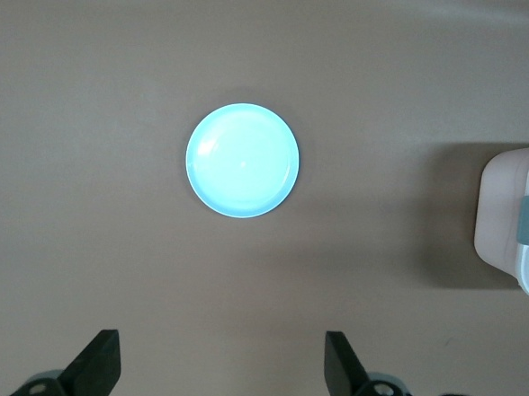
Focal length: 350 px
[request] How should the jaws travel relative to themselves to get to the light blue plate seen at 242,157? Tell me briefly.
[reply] 1cm to the right, 13cm up and 43cm forward, relative to the hand.
